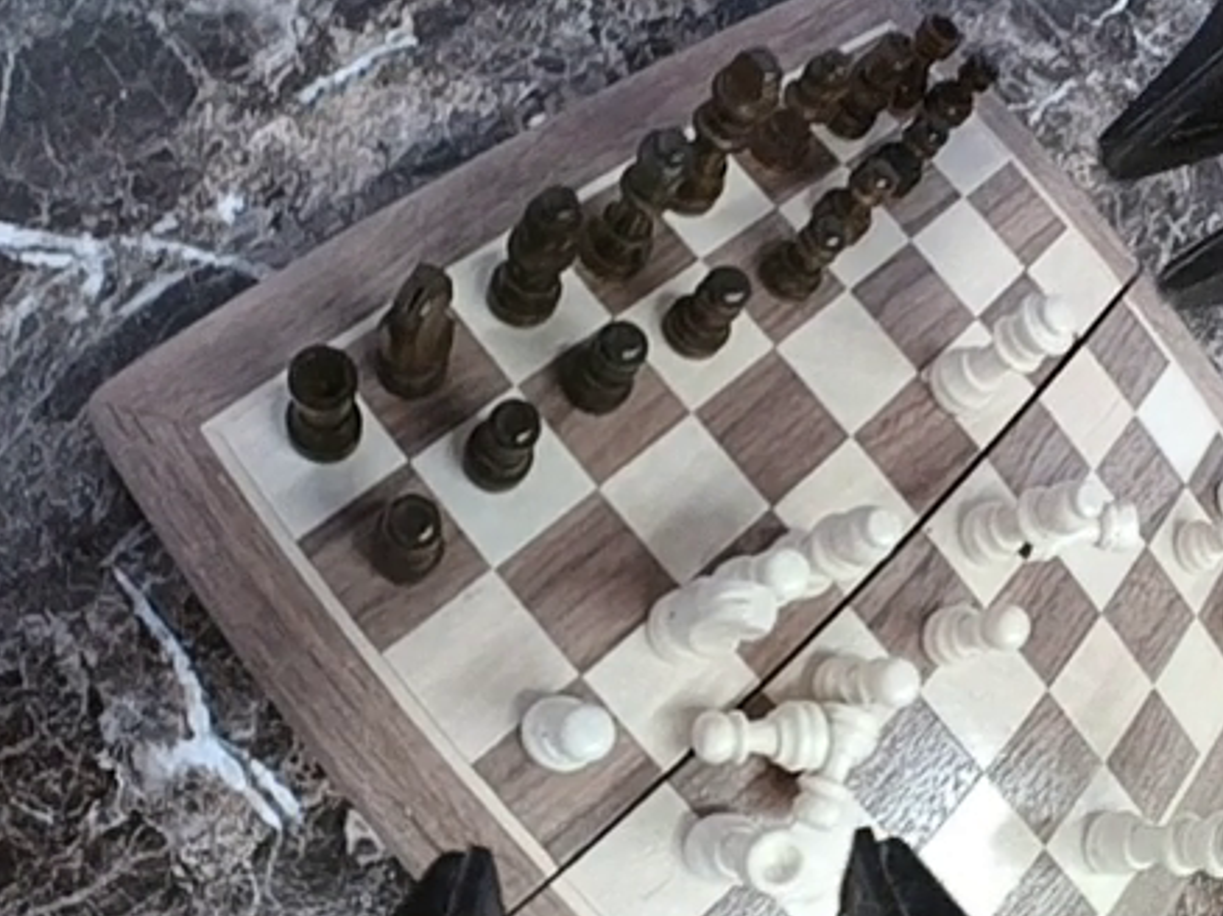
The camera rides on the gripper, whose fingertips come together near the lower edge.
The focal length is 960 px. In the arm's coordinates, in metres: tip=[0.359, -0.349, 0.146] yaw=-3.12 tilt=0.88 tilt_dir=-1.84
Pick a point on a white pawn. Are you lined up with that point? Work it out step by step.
White pawn: pixel (568, 733)
Spot straight below the gripper: (510, 837)
Gap right in the picture ≈ 0.008 m
Gap up in the picture ≈ 0.023 m
Picture right, in the arm's axes = (cos(yaw), sin(yaw)) = (cos(-3.12), sin(-3.12)) = (-1.000, -0.022)
Picture up, in the arm's axes = (-sin(yaw), cos(yaw)) = (0.022, -1.000)
Move = gap right · picture right + gap up · picture up = 0.008 · (-1.000, -0.022) + 0.023 · (0.022, -1.000) = (-0.007, -0.023) m
Goal = tip + move = (0.359, -0.349) + (-0.007, -0.023) = (0.352, -0.372) m
Length of the move = √((-0.007)² + (-0.023)²) = 0.024 m
Lined up (within 0.02 m)? 0.024 ≥ 0.02, so no
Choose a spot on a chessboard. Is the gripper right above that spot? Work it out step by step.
Chessboard: pixel (1132, 705)
Spot straight below the gripper: (510, 837)
Gap right in the picture ≈ 0.174 m
Gap up in the picture ≈ 0.023 m
Picture right, in the arm's axes = (cos(yaw), sin(yaw)) = (cos(-3.12), sin(-3.12)) = (-1.000, -0.022)
Picture up, in the arm's axes = (-sin(yaw), cos(yaw)) = (0.022, -1.000)
Move = gap right · picture right + gap up · picture up = 0.174 · (-1.000, -0.022) + 0.023 · (0.022, -1.000) = (-0.173, -0.027) m
Goal = tip + move = (0.359, -0.349) + (-0.173, -0.027) = (0.186, -0.376) m
Length of the move = √((-0.173)² + (-0.027)²) = 0.175 m
Lined up (within 0.02 m)? 0.175 ≥ 0.02, so no
